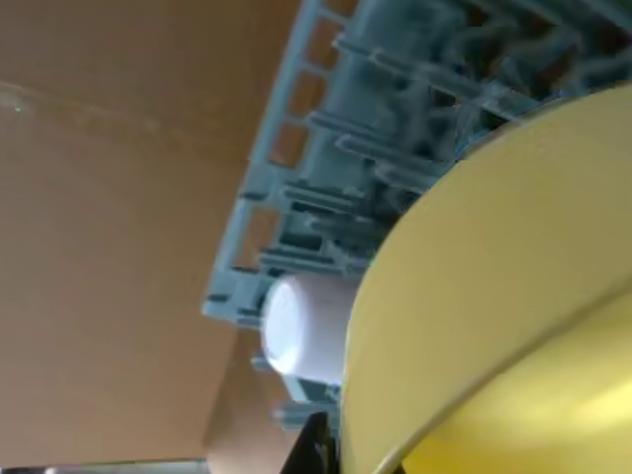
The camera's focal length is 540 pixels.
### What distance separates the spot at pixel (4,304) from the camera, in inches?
about 21.3 in

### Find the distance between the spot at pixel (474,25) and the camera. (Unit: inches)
about 13.2 in

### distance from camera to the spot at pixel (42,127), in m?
about 0.491 m

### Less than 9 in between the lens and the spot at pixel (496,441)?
yes

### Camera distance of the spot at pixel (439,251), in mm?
about 84 mm

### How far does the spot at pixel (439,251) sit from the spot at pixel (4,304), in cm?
about 56.2 cm

